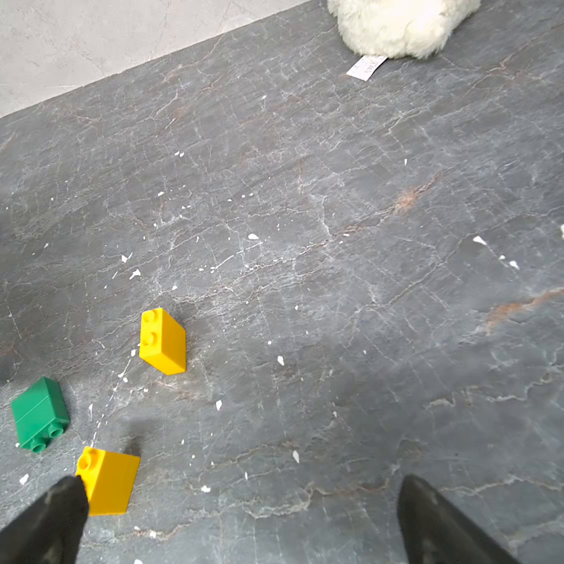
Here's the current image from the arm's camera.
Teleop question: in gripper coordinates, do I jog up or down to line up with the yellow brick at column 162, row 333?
down
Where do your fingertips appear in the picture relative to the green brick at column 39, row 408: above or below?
below
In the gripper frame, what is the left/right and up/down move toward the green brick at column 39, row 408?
left: 15.6 centimeters, down: 9.2 centimeters
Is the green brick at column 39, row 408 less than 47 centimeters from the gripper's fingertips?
yes
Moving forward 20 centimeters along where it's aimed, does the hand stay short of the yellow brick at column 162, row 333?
no
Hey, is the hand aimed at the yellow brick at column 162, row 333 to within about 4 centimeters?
no
